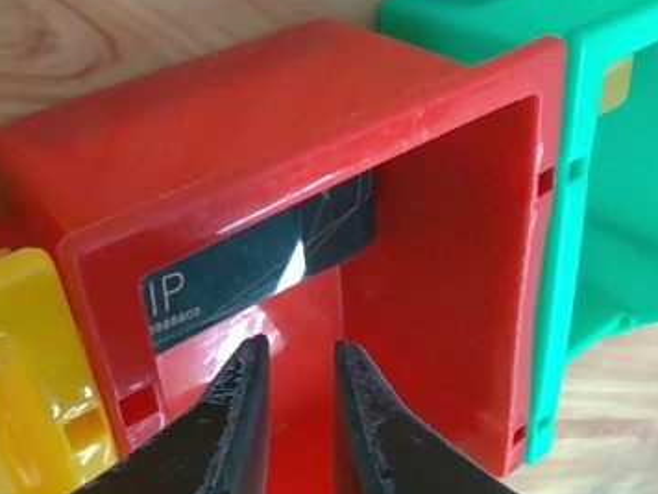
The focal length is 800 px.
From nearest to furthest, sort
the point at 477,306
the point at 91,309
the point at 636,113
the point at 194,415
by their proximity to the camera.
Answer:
the point at 194,415, the point at 91,309, the point at 477,306, the point at 636,113

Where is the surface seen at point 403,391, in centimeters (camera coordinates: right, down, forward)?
(2.6, 5.0, 27.8)

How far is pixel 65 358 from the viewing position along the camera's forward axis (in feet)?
0.420

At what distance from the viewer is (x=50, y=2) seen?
0.180m

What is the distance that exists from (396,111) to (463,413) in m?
0.130

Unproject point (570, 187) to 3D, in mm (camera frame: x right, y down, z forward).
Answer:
(60, -15, 201)

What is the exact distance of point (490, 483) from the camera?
0.269 ft

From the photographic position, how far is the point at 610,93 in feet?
0.934

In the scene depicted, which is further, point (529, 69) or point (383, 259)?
point (383, 259)

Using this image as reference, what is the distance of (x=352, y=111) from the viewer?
17.4 centimetres

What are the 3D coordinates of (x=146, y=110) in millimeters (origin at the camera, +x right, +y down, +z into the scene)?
(-42, -31, 183)

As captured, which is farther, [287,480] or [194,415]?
[287,480]

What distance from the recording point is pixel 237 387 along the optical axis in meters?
0.109

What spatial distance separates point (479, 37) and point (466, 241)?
0.177ft

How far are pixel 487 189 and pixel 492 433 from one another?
0.085 m

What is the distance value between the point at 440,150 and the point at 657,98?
0.122 metres

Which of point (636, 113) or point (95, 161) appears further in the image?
point (636, 113)

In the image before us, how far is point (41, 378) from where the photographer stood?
0.127 meters

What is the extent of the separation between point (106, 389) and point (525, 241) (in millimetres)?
112

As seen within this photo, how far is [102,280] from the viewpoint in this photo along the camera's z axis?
4.96 inches

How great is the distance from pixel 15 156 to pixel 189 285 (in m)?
0.054

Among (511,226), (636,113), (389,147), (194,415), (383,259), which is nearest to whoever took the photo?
(194,415)

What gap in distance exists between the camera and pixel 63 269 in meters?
0.123
